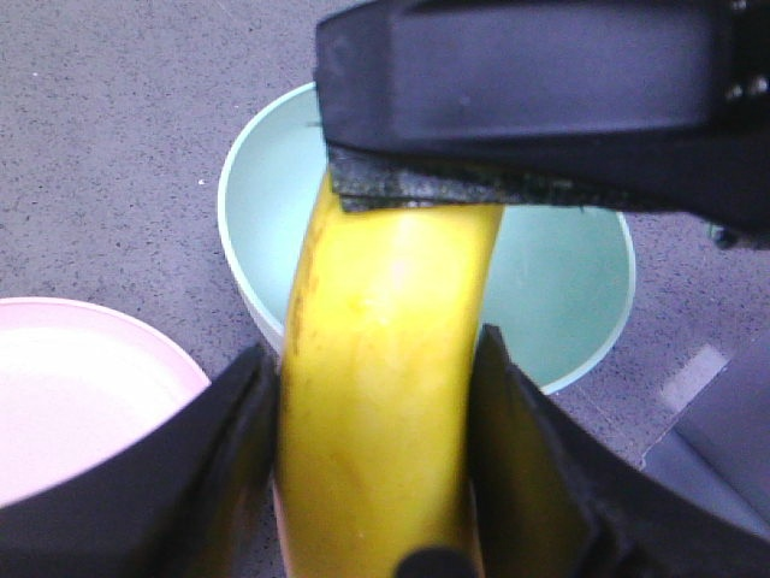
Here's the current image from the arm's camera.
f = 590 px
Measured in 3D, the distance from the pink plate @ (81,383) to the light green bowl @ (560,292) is 24.3 cm.
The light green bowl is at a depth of 30.8 cm.
